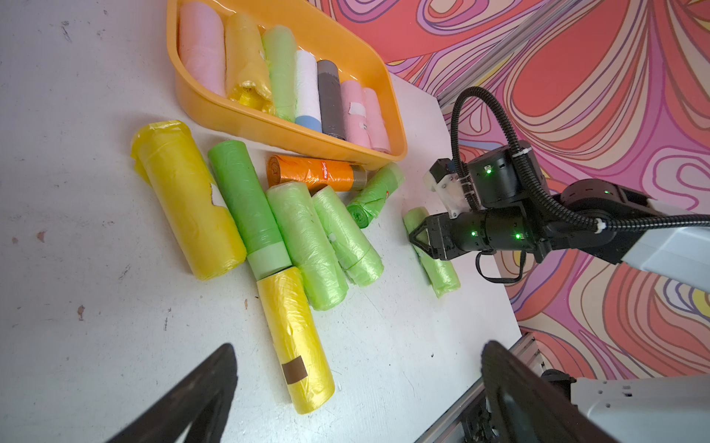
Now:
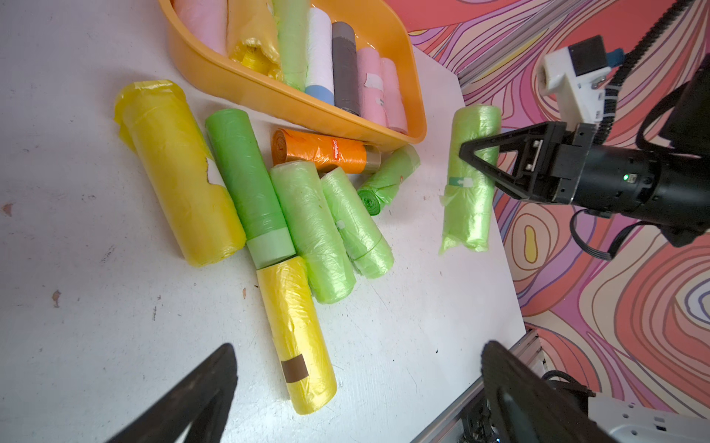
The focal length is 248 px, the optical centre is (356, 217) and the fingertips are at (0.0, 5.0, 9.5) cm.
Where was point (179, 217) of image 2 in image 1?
[187, 236]
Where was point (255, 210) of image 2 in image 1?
[254, 227]
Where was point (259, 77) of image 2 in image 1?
[254, 113]
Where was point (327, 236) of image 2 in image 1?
[320, 247]
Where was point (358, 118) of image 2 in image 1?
[343, 142]
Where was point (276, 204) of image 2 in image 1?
[272, 221]
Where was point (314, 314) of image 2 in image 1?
[311, 319]
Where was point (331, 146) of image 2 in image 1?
[321, 168]
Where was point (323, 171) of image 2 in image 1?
[314, 190]
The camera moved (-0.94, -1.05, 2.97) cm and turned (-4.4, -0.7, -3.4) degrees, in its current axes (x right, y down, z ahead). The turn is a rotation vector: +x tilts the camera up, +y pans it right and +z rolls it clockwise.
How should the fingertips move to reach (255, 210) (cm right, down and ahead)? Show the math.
In image 1: (254, 227)
Lens distortion: small
Corrected for the turn = (254, 227) rotated by (4.4, 0.7, 3.4) degrees = (258, 202)
Shift in y = 202 − 210 = -8 px, too small to triangulate
Depth by eye ≈ 23.6 cm
Right of the camera = (x − centre x) × depth ÷ focal length = (255 − 356) × 23.6 ÷ 248 = -9.6 cm
Down from the camera = (y − centre y) × depth ÷ focal length = (210 − 217) × 23.6 ÷ 248 = -0.7 cm
From the fingertips = (right, down, depth) − fingertips = (-9.6, -0.7, 23.6) − (0.0, 5.0, 9.5) = (-9.6, -5.7, 14.1) cm
Between the fingers? no
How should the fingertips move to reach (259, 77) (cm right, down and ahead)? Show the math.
In image 1: (254, 113)
Lens distortion: small
Corrected for the turn = (254, 113) rotated by (4.4, 0.7, 3.4) degrees = (261, 84)
Shift in y = 84 − 77 = 7 px, too small to triangulate
Depth by eye ≈ 22.6 cm
Right of the camera ≈ -8.8 cm
Down from the camera ≈ -12.0 cm
From the fingertips = (right, down, depth) − fingertips = (-8.8, -12.0, 22.6) − (0.0, 5.0, 9.5) = (-8.8, -17.0, 13.1) cm
Between the fingers? no
